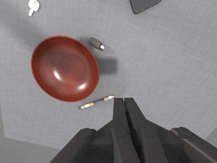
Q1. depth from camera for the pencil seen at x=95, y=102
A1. 34.3 cm

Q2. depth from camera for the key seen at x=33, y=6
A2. 25.0 cm

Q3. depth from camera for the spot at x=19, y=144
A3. 133.5 cm

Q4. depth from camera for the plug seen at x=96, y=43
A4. 26.1 cm

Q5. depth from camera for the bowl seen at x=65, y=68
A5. 30.6 cm

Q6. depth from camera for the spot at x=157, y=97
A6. 33.9 cm

